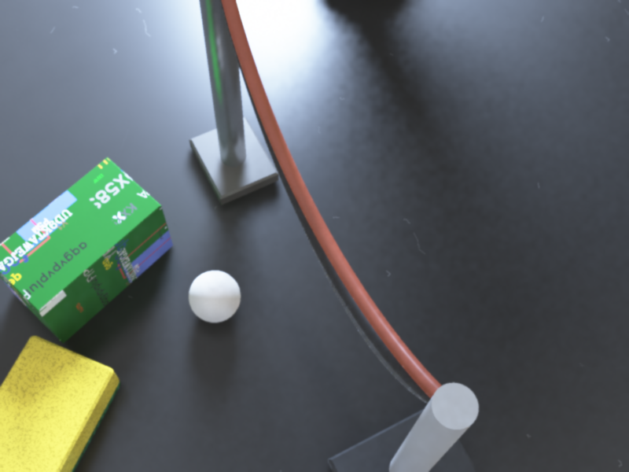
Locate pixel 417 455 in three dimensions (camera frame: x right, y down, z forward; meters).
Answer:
(0.066, 0.141, 0.528)

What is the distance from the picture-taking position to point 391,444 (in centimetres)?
64.5

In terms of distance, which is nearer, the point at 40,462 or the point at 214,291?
the point at 40,462

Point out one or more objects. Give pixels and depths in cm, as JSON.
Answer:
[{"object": "box", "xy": [84, 248], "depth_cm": 64.0}]

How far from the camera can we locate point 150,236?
2.233ft

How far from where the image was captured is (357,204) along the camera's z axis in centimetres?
75.2

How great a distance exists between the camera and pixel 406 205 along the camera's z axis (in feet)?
2.47

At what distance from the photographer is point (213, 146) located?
2.480 feet

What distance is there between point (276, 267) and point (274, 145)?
0.18 metres

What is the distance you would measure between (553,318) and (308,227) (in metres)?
0.26

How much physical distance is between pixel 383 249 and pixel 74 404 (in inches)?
11.43

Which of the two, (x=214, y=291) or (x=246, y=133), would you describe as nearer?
(x=214, y=291)

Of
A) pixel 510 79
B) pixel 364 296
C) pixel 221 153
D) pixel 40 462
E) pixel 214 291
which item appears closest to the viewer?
pixel 364 296

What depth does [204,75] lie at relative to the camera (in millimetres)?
808

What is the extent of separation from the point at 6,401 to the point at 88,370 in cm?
6.4

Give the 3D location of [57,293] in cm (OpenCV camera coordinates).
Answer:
(-19.4, 4.3, 62.4)

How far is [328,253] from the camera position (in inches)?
21.94

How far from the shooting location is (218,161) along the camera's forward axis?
749 millimetres
